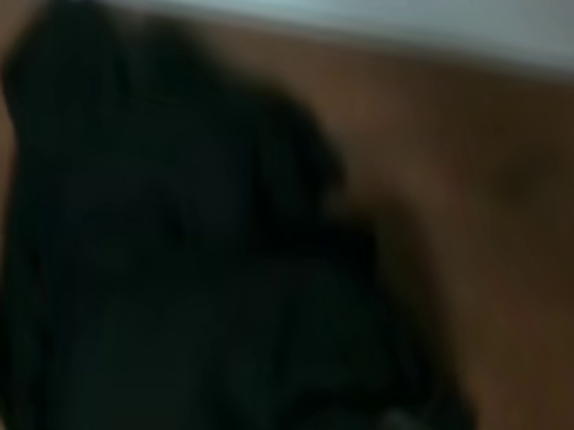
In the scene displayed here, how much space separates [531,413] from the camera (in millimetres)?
433

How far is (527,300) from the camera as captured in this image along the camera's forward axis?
454 millimetres

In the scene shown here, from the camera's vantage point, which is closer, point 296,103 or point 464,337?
point 464,337

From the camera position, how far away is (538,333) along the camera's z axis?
448mm

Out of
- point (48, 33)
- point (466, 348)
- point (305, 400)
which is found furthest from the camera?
point (48, 33)

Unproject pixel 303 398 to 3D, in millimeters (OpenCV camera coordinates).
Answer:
(8, 101, 398)

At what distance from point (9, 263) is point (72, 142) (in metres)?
0.089

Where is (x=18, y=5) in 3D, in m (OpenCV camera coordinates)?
(-0.201, -0.158, 0.502)

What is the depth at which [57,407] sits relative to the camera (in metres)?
0.388

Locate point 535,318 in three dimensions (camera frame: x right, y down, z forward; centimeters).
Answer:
(14.6, 6.1, 45.1)

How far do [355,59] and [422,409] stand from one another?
234 millimetres

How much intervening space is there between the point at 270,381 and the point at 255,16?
26.1 cm

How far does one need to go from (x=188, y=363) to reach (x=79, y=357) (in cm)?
6.3

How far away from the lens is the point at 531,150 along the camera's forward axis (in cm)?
48.5

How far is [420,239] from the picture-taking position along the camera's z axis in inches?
18.21

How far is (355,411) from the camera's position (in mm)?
404

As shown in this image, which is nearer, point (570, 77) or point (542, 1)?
point (542, 1)

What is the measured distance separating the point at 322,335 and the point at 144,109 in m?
0.183

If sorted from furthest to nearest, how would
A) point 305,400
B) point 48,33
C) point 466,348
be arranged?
point 48,33 > point 466,348 > point 305,400

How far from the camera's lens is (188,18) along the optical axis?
0.505m

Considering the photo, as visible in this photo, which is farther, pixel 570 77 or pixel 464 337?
pixel 570 77

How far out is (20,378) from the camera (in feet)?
1.323

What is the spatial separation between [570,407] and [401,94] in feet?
0.714
